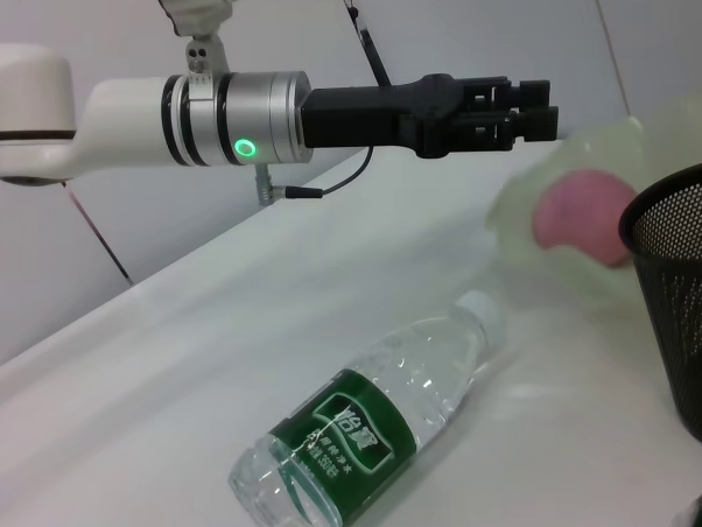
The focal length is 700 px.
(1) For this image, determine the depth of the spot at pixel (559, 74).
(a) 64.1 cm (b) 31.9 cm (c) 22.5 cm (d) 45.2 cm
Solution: a
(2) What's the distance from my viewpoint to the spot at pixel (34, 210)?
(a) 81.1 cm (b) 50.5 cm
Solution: a
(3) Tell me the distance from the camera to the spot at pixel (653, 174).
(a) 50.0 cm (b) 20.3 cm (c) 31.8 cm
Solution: a
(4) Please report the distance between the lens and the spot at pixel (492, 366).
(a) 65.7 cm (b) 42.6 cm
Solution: b
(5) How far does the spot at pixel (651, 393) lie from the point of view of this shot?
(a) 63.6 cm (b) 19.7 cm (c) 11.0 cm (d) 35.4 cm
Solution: d
